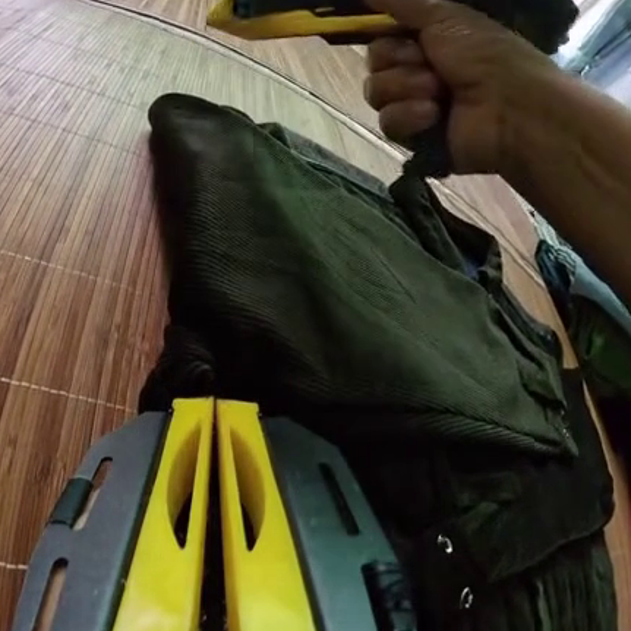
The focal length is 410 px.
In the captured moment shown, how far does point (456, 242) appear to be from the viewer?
2.252 ft

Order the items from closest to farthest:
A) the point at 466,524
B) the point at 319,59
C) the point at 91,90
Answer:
the point at 466,524 → the point at 91,90 → the point at 319,59

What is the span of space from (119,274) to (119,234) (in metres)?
0.036

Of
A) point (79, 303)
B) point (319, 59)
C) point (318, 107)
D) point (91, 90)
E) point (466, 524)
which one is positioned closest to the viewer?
point (79, 303)

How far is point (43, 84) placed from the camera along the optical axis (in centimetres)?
31.0

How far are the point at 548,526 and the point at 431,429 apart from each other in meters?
0.268

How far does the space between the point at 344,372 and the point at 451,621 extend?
198 mm

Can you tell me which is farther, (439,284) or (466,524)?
(439,284)

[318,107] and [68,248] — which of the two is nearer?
[68,248]

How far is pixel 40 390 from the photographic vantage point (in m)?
0.175

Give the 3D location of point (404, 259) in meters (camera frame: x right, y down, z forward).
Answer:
(0.101, -0.064, 0.475)

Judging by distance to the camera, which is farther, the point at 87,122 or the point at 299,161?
the point at 299,161

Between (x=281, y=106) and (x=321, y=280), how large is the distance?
397 millimetres

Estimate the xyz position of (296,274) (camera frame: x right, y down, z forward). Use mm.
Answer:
(-12, -28, 288)

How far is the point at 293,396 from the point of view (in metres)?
0.239

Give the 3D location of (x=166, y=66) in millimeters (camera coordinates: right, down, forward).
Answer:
(-163, -321, 459)

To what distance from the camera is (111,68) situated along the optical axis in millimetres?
391

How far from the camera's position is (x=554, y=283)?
1.156m

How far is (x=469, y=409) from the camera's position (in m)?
0.363

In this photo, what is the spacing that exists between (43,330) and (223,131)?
0.781ft

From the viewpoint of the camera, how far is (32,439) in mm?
159

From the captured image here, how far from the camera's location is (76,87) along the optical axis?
0.336 metres

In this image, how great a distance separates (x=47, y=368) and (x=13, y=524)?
0.276 ft
